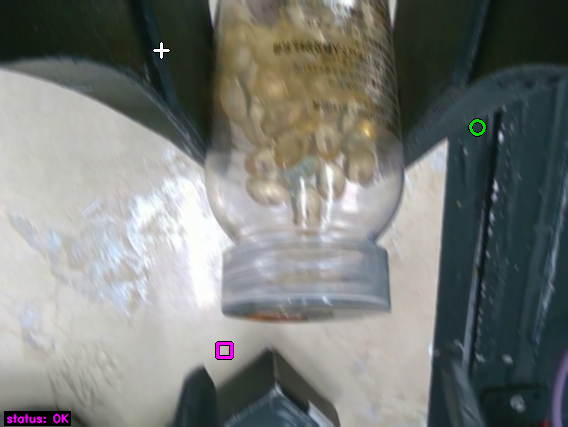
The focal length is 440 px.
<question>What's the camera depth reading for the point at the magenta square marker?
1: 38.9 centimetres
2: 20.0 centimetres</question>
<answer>1</answer>
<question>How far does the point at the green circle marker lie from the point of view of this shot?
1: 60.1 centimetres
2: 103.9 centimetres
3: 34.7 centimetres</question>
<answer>3</answer>
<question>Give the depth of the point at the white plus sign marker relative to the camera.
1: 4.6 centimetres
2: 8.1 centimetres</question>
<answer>2</answer>
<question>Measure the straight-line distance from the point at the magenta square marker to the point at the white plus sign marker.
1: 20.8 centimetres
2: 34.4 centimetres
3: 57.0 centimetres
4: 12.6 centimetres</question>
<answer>2</answer>
